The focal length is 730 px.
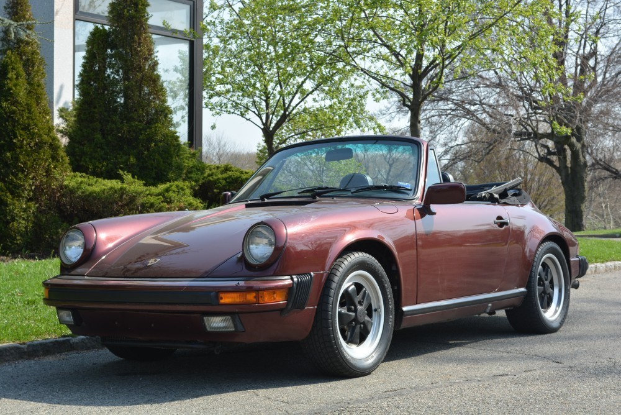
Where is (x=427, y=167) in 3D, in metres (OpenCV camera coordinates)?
(0.87, -0.30, 5.38)

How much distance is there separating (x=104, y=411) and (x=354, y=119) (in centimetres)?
2622

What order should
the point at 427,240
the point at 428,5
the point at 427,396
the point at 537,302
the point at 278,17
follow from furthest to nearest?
the point at 278,17
the point at 428,5
the point at 537,302
the point at 427,240
the point at 427,396

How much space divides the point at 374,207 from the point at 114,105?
8564 mm

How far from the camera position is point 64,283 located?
428cm

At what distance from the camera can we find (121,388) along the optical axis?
421cm

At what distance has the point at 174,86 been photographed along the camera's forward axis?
16.4 meters

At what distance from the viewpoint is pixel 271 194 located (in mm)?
5359

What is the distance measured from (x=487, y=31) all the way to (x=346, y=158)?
12.7 metres

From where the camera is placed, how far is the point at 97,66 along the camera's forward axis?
1227 centimetres

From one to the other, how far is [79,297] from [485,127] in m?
22.4

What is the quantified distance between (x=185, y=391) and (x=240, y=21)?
21255 millimetres

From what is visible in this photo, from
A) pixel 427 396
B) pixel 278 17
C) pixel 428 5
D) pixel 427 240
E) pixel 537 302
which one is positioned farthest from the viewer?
pixel 278 17

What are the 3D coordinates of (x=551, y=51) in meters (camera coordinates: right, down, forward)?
(6.08, -3.95, 18.38)

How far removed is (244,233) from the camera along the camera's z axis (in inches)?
169

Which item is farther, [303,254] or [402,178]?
[402,178]

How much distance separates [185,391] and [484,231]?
253 cm

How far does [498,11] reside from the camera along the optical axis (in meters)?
17.0

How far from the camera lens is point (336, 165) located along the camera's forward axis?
5402mm

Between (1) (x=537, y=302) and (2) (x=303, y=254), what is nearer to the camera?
(2) (x=303, y=254)

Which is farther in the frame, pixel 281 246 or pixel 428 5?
pixel 428 5

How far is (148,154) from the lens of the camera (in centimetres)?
1220

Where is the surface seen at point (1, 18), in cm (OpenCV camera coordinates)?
(-456, -279, 1072)
